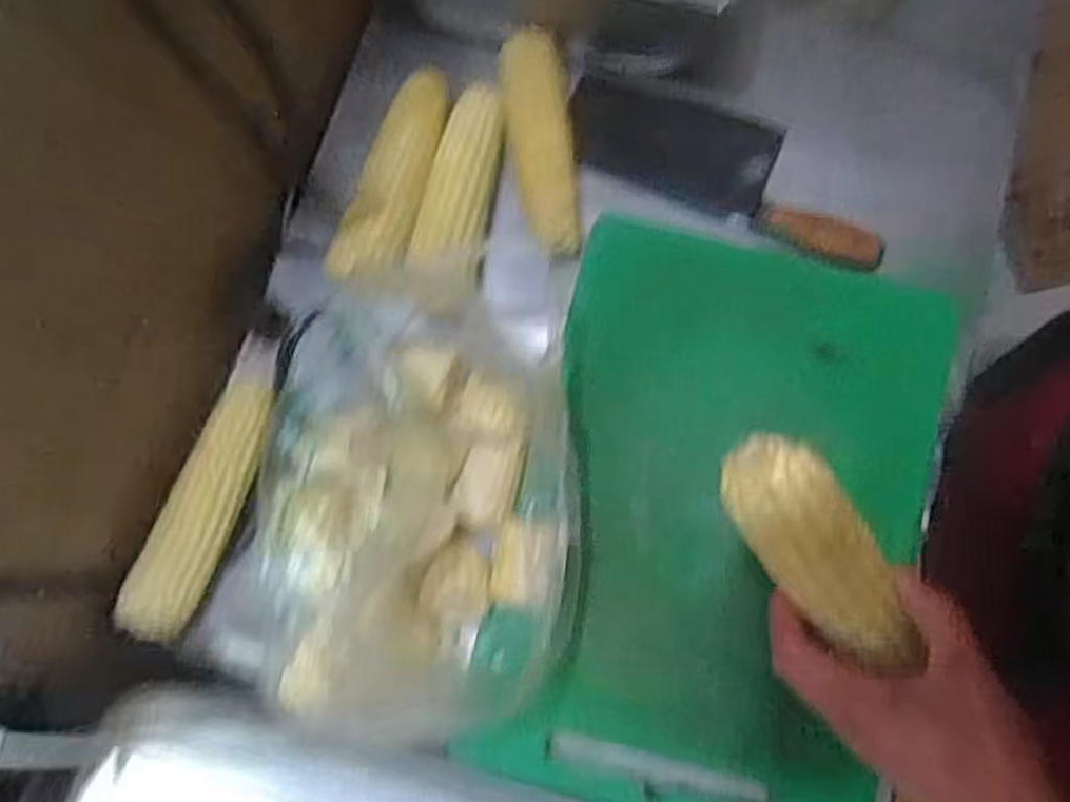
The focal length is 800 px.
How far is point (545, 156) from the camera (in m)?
0.671
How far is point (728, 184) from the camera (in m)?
0.713
